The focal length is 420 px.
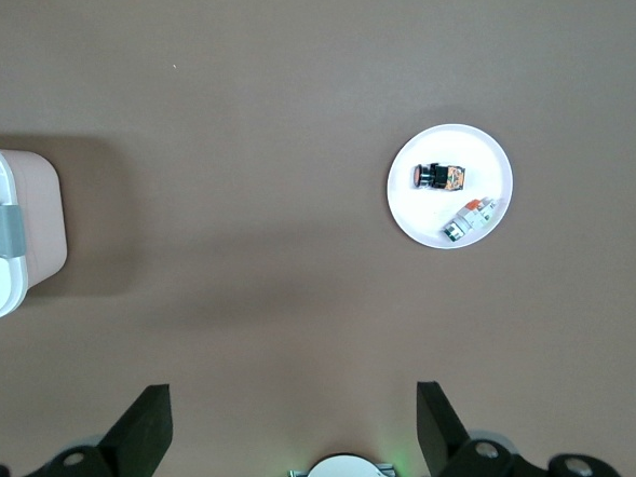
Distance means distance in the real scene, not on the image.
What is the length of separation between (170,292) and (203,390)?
0.592ft

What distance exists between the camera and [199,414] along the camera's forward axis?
72.7 cm

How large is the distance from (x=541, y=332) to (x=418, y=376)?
212 millimetres

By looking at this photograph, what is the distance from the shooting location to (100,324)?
698mm

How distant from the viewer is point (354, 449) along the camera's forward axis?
28.73 inches

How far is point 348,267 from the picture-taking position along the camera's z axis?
665 mm

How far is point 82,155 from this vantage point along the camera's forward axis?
644 millimetres

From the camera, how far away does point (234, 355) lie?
0.70m

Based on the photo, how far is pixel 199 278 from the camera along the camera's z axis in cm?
67.7

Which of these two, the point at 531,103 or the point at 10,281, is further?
the point at 531,103

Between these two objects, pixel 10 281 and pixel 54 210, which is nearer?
pixel 10 281

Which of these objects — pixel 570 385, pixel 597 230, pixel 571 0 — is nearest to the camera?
pixel 571 0

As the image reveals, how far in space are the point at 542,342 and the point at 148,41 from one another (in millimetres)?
772

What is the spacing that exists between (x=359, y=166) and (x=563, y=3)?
1.188 ft

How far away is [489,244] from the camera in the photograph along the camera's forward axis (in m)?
0.65

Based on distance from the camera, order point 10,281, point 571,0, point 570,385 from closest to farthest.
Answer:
point 10,281 < point 571,0 < point 570,385

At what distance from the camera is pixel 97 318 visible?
2.286 ft

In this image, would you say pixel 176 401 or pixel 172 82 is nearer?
pixel 172 82

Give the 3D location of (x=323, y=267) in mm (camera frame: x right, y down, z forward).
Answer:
(9, 46, 666)

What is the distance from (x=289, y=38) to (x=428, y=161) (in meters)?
0.27

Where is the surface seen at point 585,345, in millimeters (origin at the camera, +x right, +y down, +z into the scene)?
(440, 177, 677)

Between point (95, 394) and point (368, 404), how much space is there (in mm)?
475

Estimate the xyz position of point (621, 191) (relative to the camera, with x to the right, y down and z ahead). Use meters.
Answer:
(0.461, -0.071, 0.626)
